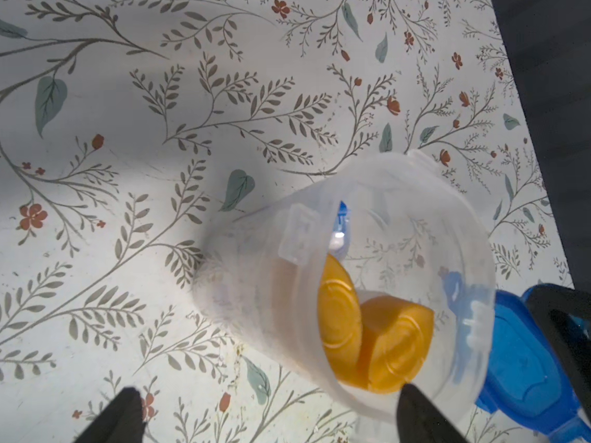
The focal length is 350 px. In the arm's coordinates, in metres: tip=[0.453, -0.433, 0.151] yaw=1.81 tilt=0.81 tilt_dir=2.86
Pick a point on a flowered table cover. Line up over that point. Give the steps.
Flowered table cover: at (63, 75)
Going straight down, the gripper lands at: (165, 341)
Error right in the picture ≈ -0.066 m
Error up in the picture ≈ 0.139 m
Picture right, in the arm's axes = (cos(yaw), sin(yaw)) = (cos(1.81), sin(1.81)) = (-0.237, 0.972)
Picture up, in the arm's axes = (-sin(yaw), cos(yaw)) = (-0.972, -0.237)
Move = error right × picture right + error up × picture up = -0.066 × (-0.237, 0.972) + 0.139 × (-0.972, -0.237) = (-0.119, -0.097) m
Target = tip + move = (0.453, -0.433) + (-0.119, -0.097) = (0.334, -0.530) m
Length of the move = √((-0.119)² + (-0.097)²) = 0.154 m
Lined up to begin with (within 0.02 m)? 0.154 ≥ 0.02, so no
